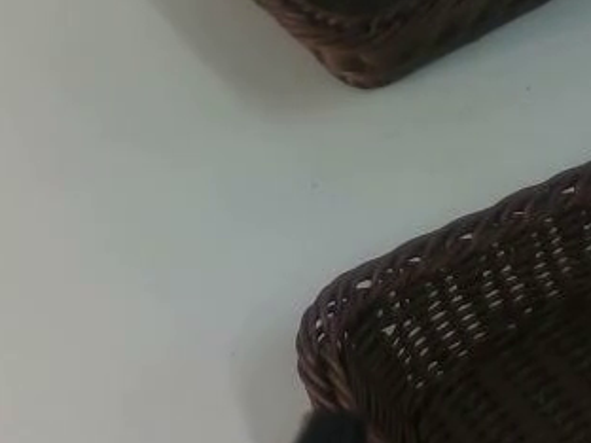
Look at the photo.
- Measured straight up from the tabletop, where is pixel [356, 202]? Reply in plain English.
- Its height is 0.0 centimeters.
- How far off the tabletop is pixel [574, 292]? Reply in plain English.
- It's 1.8 centimeters up.
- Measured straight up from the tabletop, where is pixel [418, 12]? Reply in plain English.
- It's 6.9 centimeters up.
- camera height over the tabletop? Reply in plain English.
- The camera is at 42.8 centimeters.
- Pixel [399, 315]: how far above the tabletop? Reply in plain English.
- Its height is 4.5 centimeters.
